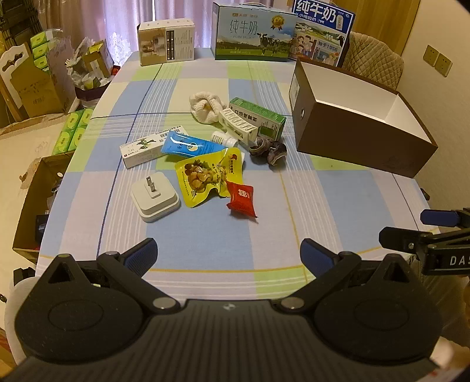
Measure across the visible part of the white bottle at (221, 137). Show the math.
Actual span ≈ 5.1 cm
Opposite edges: (212, 134), (238, 145)
Span in the image = √((238 - 212)² + (145 - 134)²) = 28 px
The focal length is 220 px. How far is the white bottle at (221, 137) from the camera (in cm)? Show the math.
Distance = focal length × actual span / span in the image = 220 × 5.1 / 28 = 40.1 cm
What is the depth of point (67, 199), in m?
0.306
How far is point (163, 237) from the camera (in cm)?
29.3
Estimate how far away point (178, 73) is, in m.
0.582
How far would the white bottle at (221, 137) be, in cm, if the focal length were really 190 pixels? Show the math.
Distance = focal length × actual span / span in the image = 190 × 5.1 / 28 = 34.6 cm
